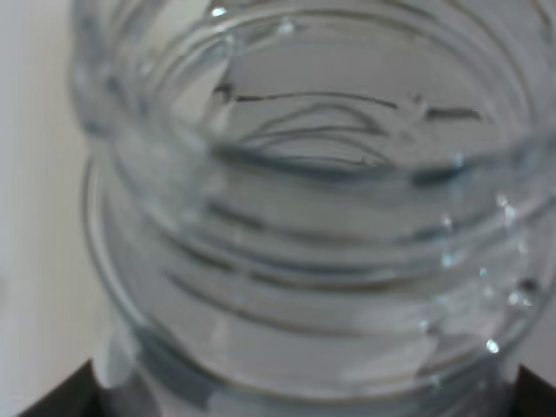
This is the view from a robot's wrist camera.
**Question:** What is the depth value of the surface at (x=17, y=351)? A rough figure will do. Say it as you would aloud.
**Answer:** Two hundred ninety-six millimetres

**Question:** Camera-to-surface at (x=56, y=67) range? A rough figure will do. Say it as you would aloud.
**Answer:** Two hundred eighty-four millimetres

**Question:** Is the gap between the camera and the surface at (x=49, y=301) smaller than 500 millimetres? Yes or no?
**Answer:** Yes

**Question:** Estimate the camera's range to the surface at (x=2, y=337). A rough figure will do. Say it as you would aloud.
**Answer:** Two hundred ninety millimetres

